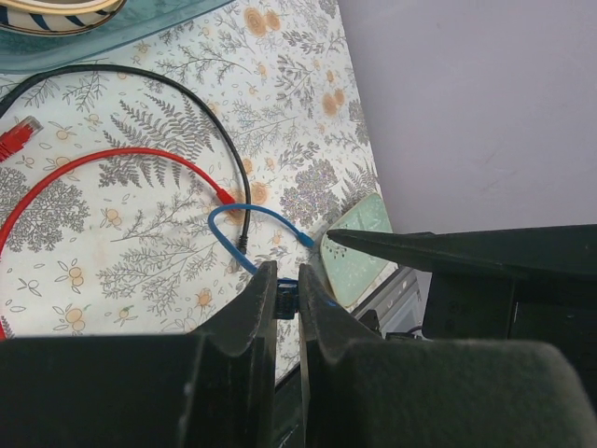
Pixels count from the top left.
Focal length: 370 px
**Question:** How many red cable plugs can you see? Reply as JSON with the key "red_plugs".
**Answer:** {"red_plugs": 2}

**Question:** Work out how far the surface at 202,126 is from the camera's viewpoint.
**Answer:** 42.6 centimetres

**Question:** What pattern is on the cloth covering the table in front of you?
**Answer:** It has a printed pattern of ferns, leafy sprigs and orange flowers on a pale background.

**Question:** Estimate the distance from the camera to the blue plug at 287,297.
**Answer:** 13.3 centimetres

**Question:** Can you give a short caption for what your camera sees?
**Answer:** A black gripper reaches over a table where several coloured cables are lying.

